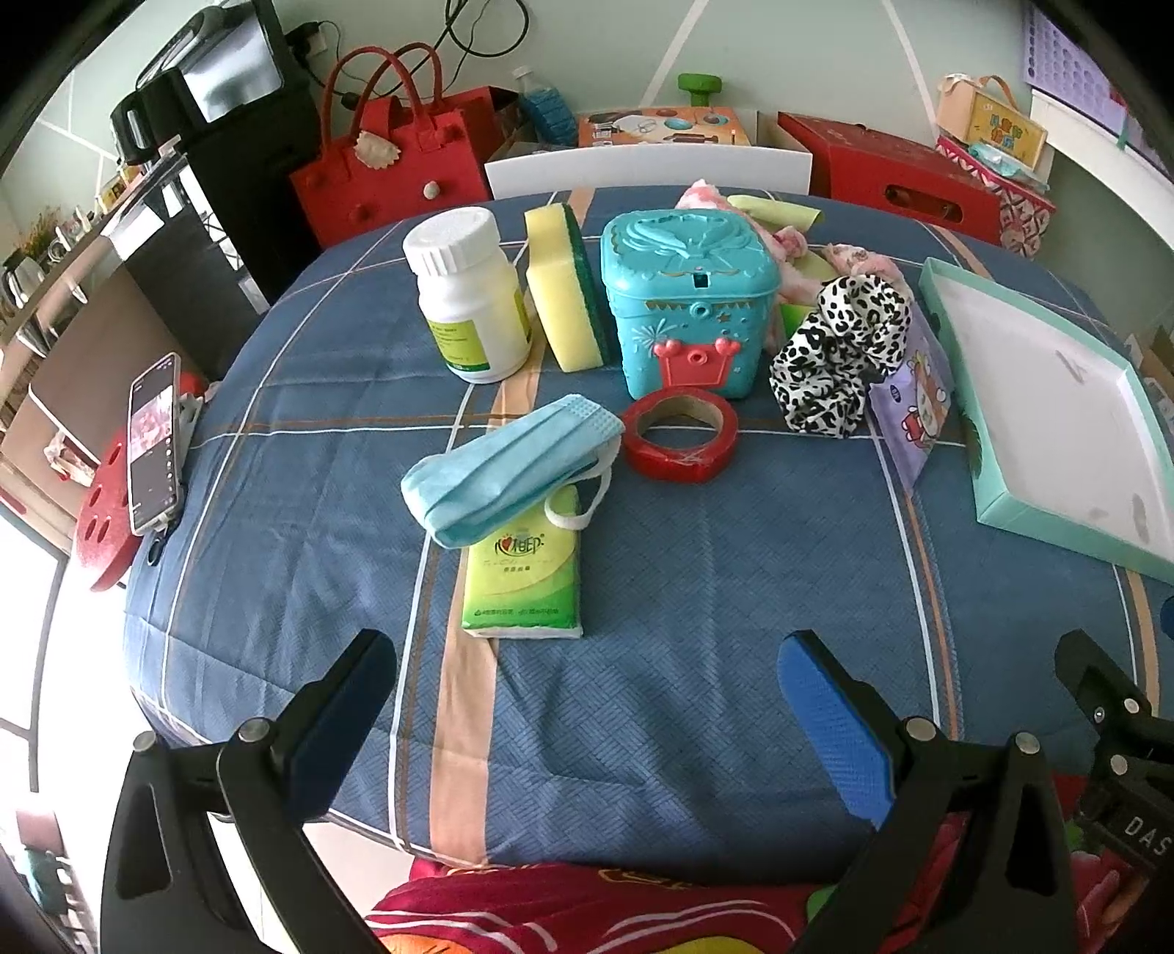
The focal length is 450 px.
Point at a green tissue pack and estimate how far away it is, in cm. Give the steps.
Position in the image: (523, 571)
Endpoints: (466, 572), (578, 570)
Size in pixels = sqrt((578 - 466)**2 + (572 - 570)**2) = 112 px
True size ~ 4.6 cm
Distance from the camera = focal length * true size / size in pixels = 450 * 4.6 / 112 = 18.5 cm
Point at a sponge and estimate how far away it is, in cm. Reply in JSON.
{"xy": [560, 282], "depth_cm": 20.2}
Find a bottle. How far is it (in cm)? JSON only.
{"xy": [470, 296], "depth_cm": 21.4}
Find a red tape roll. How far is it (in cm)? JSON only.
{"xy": [682, 465], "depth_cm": 19.9}
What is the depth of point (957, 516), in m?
0.177
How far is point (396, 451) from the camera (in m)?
0.249
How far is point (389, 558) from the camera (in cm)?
21.4
